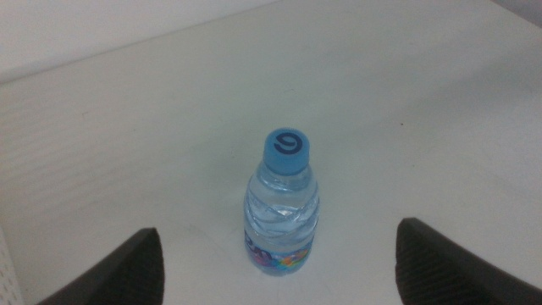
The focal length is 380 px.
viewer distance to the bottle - 0.298 m
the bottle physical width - 0.064 m
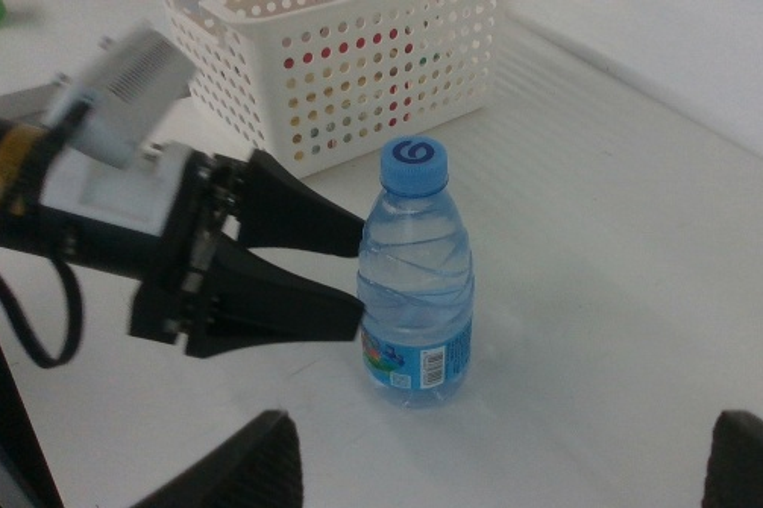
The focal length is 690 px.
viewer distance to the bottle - 0.331 m
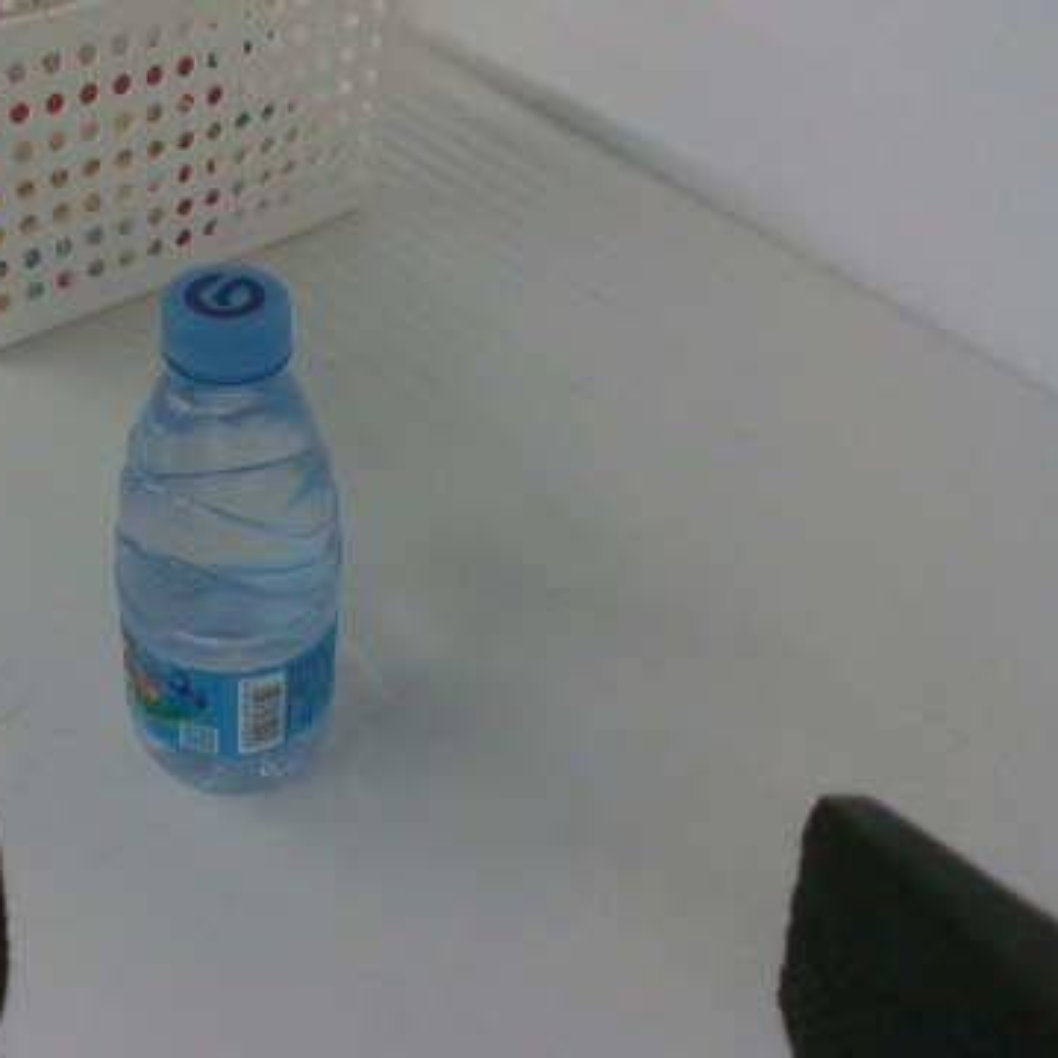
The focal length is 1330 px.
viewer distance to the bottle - 0.334 m
